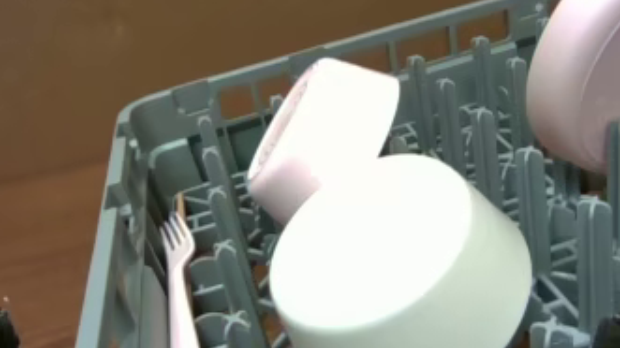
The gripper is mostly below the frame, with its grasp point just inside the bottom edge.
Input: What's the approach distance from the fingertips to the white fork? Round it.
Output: approx. 17 centimetres
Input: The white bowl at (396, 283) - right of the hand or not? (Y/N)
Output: Y
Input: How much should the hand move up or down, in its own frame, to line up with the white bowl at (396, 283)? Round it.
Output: down: 8 centimetres
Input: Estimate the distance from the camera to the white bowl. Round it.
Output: approx. 23 centimetres
